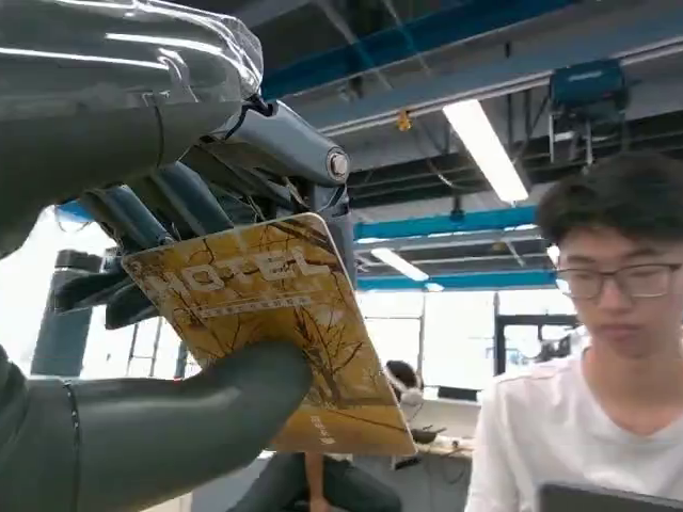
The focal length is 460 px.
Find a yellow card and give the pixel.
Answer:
(282, 320)

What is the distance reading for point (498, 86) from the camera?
91.54 inches

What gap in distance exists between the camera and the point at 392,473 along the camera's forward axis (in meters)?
2.44

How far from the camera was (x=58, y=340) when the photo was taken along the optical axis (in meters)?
0.65

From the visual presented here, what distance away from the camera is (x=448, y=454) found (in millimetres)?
2293
